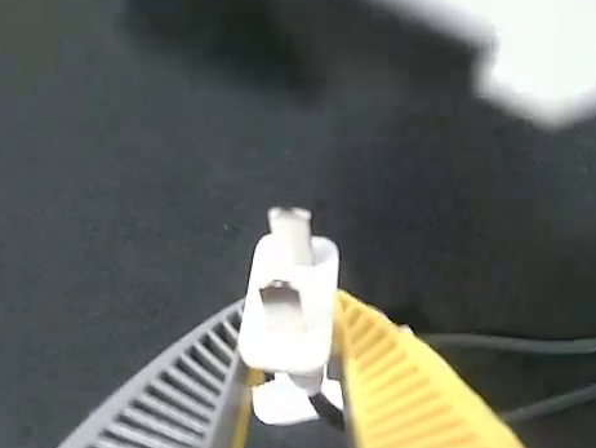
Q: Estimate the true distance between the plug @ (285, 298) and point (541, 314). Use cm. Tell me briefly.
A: roughly 12.5 cm
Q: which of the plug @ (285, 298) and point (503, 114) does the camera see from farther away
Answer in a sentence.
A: It would be point (503, 114).
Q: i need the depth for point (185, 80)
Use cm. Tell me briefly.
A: Around 28.7 cm.
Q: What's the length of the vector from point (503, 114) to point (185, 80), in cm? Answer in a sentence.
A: I'd say 15.1 cm.
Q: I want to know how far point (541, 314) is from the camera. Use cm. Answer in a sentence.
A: That's 19.5 cm.
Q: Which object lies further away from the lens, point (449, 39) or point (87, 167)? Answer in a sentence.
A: It would be point (87, 167).
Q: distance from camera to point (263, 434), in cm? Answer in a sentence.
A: That's 21.7 cm.
